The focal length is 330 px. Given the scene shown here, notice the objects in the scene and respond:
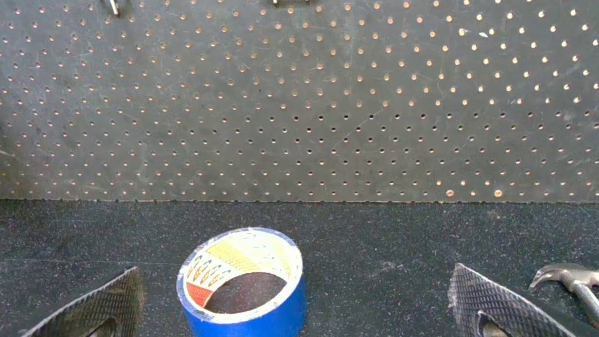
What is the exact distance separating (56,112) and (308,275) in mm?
330

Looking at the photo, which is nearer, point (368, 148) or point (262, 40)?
point (262, 40)

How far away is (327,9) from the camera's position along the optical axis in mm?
290

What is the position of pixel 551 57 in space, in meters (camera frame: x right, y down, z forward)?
(0.223, -0.098, 0.290)

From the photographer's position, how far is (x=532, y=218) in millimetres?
338

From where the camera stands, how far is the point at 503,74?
30.0 centimetres

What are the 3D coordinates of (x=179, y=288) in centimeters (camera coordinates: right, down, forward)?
(-8.5, 8.5, 23.0)

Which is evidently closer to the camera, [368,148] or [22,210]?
[368,148]

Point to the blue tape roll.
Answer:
[243,312]

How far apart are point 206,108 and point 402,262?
247mm

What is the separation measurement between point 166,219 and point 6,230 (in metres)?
0.185

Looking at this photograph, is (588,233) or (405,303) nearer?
(405,303)

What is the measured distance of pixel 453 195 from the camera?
14.32 inches

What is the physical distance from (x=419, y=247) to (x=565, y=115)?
0.188 m

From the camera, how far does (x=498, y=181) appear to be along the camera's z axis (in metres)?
0.351

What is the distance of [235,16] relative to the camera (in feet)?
0.983

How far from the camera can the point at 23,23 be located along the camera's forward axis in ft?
1.057

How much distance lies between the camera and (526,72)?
0.298 meters
